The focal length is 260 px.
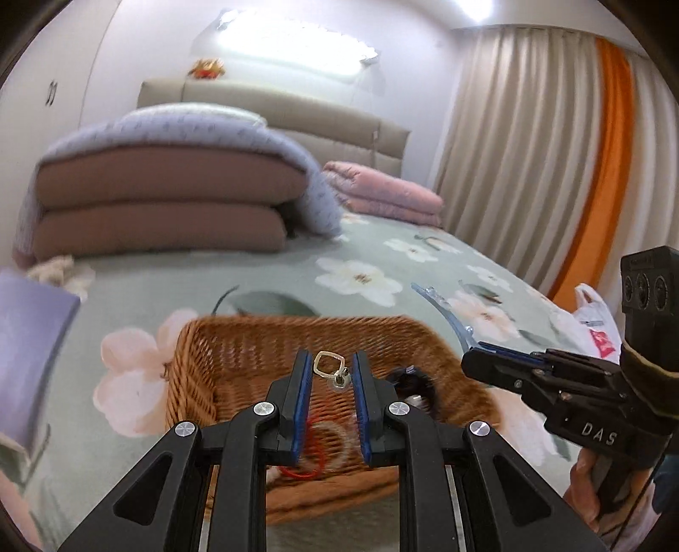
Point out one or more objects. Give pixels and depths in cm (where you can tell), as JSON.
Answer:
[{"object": "small gold earring", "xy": [331, 370]}, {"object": "wicker basket", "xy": [199, 365], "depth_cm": 21.5}]

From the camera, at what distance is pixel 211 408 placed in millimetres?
203

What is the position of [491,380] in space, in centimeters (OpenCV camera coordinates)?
(9.0, 5.1, 12.5)

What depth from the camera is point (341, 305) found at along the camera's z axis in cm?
44.7

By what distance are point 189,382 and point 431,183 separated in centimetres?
248.3

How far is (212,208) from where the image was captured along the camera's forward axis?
47.4 cm

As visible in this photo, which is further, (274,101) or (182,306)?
(274,101)

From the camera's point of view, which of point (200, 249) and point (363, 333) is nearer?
point (363, 333)

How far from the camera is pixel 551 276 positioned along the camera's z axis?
123.0 centimetres

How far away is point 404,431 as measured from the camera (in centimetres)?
7.1

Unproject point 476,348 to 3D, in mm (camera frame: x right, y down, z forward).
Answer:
(85, 34, 138)

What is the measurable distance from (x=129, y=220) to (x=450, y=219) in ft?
7.06

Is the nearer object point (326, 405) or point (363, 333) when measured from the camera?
point (326, 405)

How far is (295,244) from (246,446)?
2.030 ft

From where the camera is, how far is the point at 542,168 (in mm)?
1175

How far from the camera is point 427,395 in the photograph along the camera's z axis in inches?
9.77

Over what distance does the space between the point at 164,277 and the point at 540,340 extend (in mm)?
847

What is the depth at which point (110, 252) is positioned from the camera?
0.38 meters
